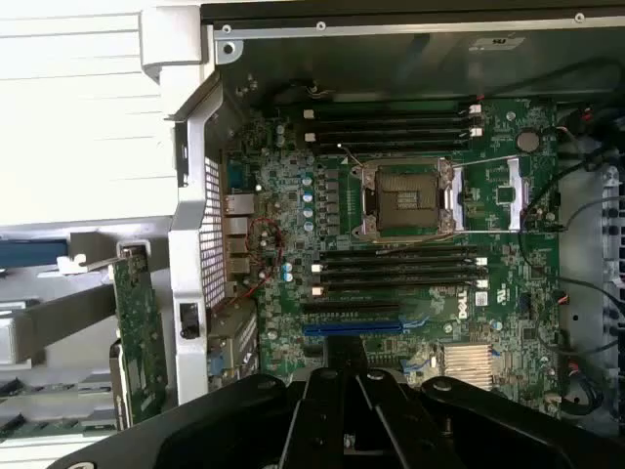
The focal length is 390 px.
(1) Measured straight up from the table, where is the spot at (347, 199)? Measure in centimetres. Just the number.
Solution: 1.6
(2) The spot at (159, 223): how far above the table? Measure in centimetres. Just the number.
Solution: 0.0
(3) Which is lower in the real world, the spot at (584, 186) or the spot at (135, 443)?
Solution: spot at (584, 186)
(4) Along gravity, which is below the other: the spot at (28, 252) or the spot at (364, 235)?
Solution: spot at (364, 235)
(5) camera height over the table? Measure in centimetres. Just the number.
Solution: 37.3
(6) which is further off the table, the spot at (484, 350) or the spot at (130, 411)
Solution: spot at (130, 411)
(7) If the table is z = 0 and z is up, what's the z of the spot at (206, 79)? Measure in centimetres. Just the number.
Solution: 16.5
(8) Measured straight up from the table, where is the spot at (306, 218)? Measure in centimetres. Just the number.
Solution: 1.5
